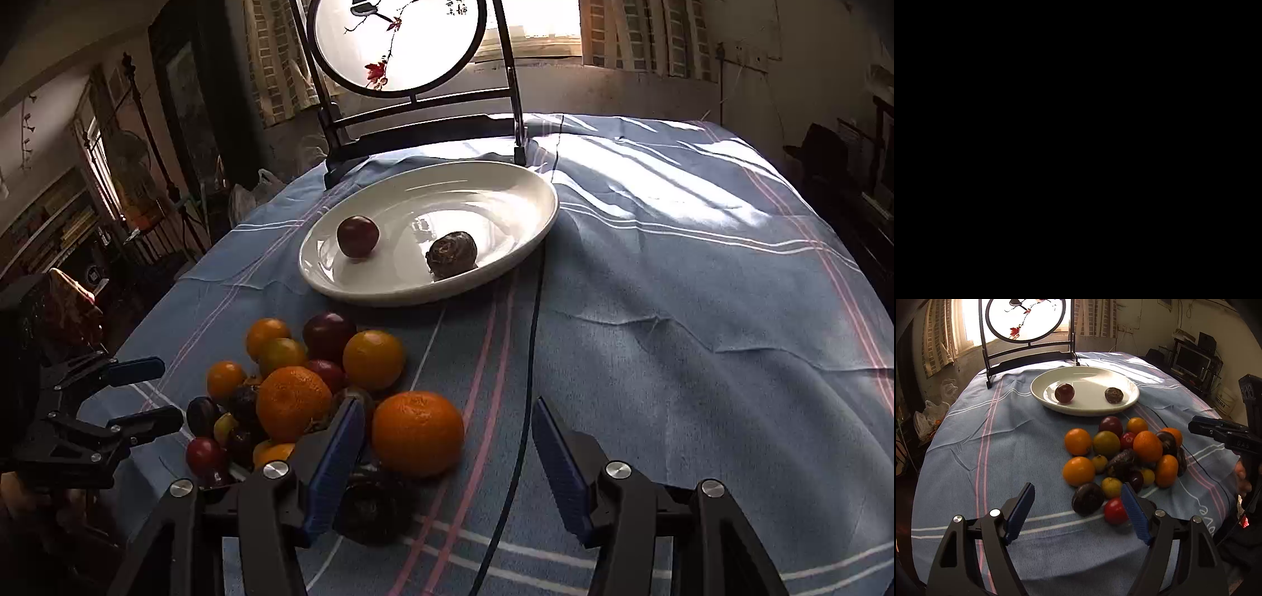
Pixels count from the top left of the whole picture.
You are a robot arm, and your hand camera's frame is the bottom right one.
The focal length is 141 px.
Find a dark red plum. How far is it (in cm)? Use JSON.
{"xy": [1064, 392], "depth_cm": 26.6}
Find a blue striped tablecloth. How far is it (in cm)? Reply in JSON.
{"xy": [987, 459], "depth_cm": 19.3}
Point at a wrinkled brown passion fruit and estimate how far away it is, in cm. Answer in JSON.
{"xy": [1114, 395], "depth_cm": 28.0}
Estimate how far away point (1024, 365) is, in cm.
45.0
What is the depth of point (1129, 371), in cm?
49.3
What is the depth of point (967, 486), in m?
0.158
